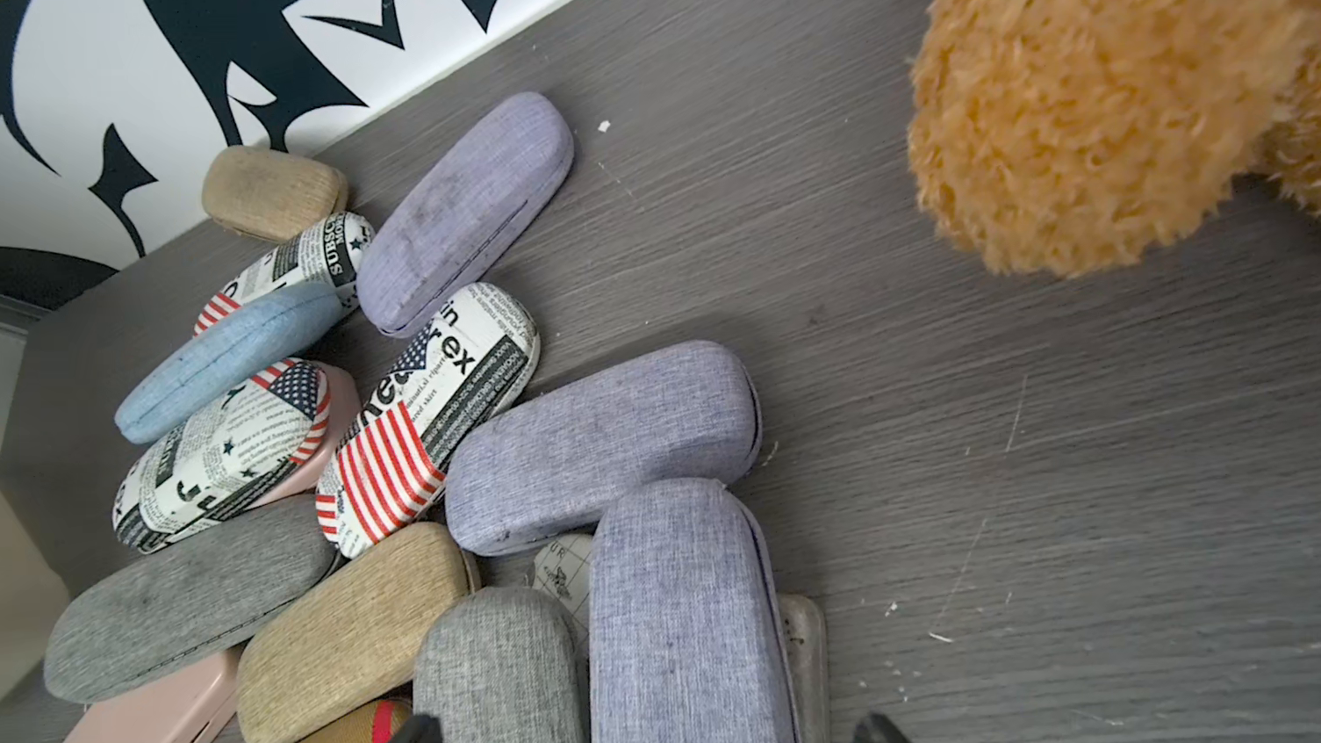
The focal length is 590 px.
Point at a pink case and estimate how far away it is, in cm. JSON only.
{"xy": [139, 738], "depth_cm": 34.2}
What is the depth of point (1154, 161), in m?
0.100
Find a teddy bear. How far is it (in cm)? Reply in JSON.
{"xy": [1181, 32], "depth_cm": 9.1}
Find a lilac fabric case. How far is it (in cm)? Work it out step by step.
Pixel: (467, 211)
Edge pixels: (369, 318), (556, 111)
Size in the image = sqrt((556 - 369)**2 + (318 - 111)**2) = 279 px
True size ~ 15.3 cm
Depth = focal length * true size / size in the image = 590 * 15.3 / 279 = 32.4 cm
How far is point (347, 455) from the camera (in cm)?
31.3
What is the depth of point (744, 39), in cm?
32.2
